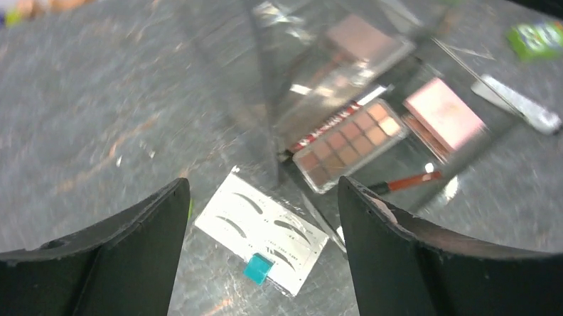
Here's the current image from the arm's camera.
(1) Would the brown eyeshadow palette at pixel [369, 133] be on the left or right hand side of a person looking over the camera's shoulder?
Solution: right
(2) Would the test x > width / 2 evaluate to true for the brown eyeshadow palette?
Solution: yes
(3) Which half, bottom or top, does the pink compact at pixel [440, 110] occupy after the frame is given a three-quarter turn clockwise?
Solution: top
